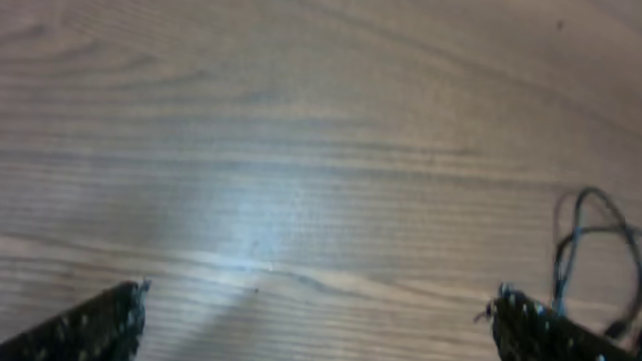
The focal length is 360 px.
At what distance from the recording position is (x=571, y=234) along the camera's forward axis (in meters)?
0.349

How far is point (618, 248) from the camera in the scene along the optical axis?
372mm

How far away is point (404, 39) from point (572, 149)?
0.222m

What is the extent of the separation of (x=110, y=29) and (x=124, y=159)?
0.086 meters

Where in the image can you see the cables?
(601, 228)

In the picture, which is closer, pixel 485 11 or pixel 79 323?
pixel 79 323

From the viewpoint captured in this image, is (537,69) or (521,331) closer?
(521,331)

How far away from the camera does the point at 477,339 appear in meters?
0.281

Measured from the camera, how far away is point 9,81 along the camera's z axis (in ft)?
0.662

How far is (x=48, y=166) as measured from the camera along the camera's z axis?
20.0 cm

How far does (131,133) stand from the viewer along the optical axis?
21.9cm

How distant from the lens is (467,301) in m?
0.285

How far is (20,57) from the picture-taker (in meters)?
0.206

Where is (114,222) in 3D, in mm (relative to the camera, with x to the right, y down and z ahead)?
(-118, 24, 206)

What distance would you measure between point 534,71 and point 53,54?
425mm

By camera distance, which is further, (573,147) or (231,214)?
(573,147)

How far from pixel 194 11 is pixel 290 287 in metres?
0.201

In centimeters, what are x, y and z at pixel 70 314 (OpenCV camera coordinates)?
(-5.1, 2.7, 7.3)
